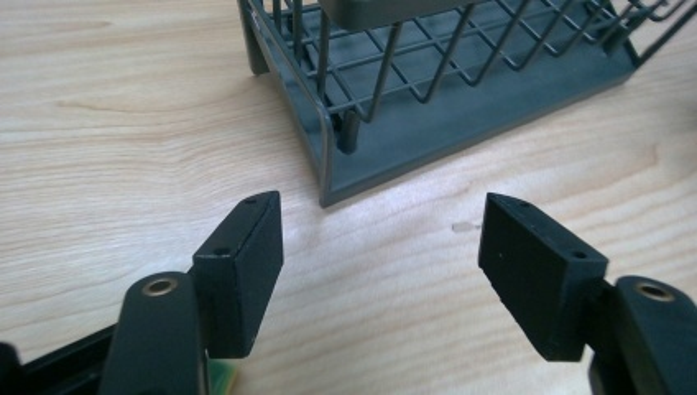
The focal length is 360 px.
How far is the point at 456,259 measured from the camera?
0.547 ft

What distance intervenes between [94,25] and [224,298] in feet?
0.709

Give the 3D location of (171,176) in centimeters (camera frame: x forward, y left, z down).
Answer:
(16.7, 8.3, -1.0)

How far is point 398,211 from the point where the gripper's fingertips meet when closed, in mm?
63

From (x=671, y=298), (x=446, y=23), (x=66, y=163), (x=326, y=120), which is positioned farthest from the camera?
(x=446, y=23)

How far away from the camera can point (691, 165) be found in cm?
21.4

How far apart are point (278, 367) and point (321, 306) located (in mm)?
28

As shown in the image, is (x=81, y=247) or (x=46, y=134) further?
(x=46, y=134)

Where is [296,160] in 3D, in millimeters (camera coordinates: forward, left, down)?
(180, 26, -19)

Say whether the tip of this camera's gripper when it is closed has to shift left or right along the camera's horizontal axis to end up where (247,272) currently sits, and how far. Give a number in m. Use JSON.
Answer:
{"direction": "left", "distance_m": 0.031}

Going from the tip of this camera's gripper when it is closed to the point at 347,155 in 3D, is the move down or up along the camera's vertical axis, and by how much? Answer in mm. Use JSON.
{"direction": "up", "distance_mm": 27}

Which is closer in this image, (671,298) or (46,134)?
(671,298)

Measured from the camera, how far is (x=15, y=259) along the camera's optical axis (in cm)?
14.2

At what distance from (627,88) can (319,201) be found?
0.227 meters

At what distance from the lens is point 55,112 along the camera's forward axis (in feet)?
0.572

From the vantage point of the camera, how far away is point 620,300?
0.063m

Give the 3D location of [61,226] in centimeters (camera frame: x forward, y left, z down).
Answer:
(15.0, 12.2, 1.2)

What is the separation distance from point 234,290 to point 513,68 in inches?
7.65

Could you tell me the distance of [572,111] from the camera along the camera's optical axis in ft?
0.730

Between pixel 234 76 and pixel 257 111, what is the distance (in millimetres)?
28

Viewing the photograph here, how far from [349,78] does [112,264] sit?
12.9 centimetres

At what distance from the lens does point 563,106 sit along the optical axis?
0.713 ft

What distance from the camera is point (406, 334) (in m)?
0.149

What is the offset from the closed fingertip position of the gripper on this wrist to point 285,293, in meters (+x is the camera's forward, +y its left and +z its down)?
(0.036, 0.036, 0.033)

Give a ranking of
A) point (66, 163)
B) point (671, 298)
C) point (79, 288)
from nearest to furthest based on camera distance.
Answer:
point (671, 298)
point (79, 288)
point (66, 163)

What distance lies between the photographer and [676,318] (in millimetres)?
57

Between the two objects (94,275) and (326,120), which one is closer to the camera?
(326,120)
